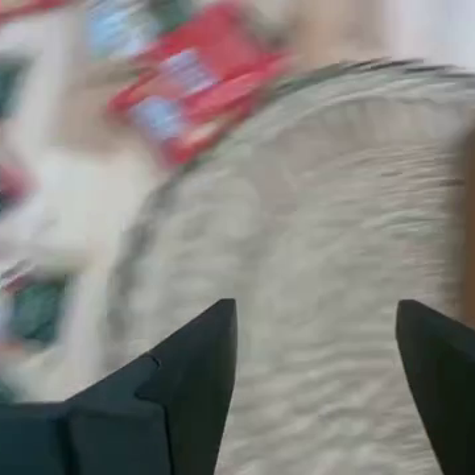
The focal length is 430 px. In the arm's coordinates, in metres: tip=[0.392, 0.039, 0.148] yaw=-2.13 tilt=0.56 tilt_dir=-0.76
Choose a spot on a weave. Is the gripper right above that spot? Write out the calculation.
Weave: at (302, 251)
Going straight down, the gripper lands at: (264, 320)
Error right in the picture ≈ 0.024 m
Error up in the picture ≈ 0.042 m
Picture right, in the arm's axes = (cos(yaw), sin(yaw)) = (cos(-2.13), sin(-2.13)) = (-0.531, -0.848)
Picture up, in the arm's axes = (-sin(yaw), cos(yaw)) = (0.848, -0.531)
Move = error right × picture right + error up × picture up = 0.024 × (-0.531, -0.848) + 0.042 × (0.848, -0.531) = (0.023, -0.043) m
New position = tip + move = (0.392, 0.039) + (0.023, -0.043) = (0.415, -0.004) m
Distance to move = √(0.023² + (-0.043)²) = 0.049 m
Lined up (within 0.02 m)? 0.049 ≥ 0.02, so no
